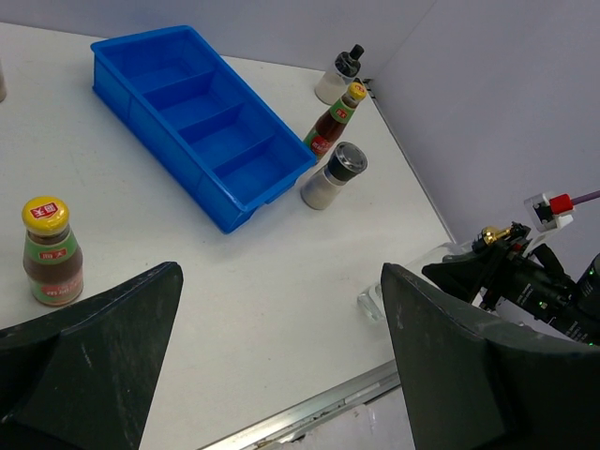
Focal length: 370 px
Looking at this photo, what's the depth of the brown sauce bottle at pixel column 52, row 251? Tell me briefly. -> 13.0 inches, roughly.
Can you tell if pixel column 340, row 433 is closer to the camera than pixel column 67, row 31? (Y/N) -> Y
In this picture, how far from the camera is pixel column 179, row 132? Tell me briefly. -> That's 22.8 inches.
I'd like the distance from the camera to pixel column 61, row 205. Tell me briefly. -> 12.3 inches from the camera.
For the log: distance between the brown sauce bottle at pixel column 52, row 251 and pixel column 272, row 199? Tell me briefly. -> Around 12.4 inches.
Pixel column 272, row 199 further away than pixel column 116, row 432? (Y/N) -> Y
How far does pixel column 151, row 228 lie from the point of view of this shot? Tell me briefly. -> Somewhere near 21.3 inches.
